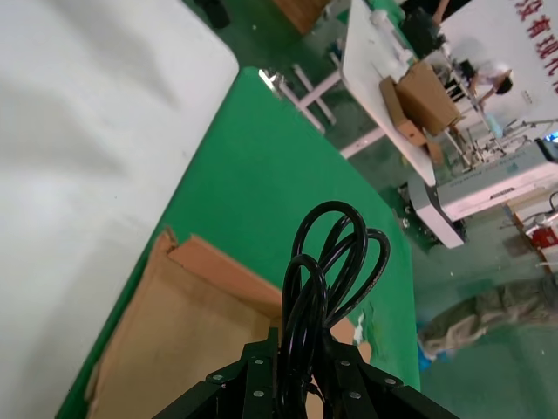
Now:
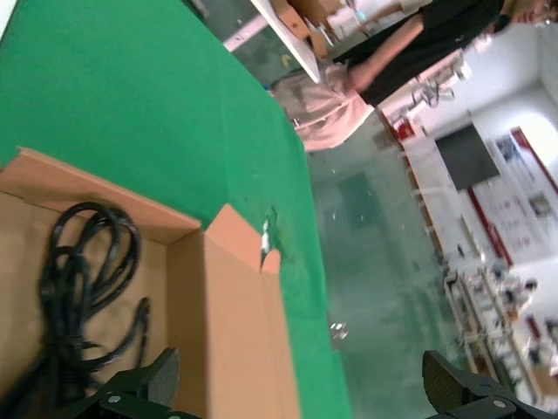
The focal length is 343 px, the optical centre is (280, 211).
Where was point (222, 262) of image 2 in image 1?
hidden
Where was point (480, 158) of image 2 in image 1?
out of view
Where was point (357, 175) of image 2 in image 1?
[481, 282]
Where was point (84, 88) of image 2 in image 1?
[232, 192]
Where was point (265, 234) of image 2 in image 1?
[359, 326]
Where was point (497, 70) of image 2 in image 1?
out of view
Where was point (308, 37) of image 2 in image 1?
[425, 144]
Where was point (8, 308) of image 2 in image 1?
[161, 342]
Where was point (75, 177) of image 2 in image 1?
[218, 257]
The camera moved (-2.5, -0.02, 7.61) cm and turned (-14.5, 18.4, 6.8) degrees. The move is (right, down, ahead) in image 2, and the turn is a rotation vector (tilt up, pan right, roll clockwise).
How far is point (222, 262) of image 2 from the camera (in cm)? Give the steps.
In image 1: hidden, so can't triangulate
Depth by eye ~ 38.4 cm
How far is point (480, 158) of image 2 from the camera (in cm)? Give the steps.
In image 1: out of view, so can't triangulate
Depth by eye ~ 573.4 cm
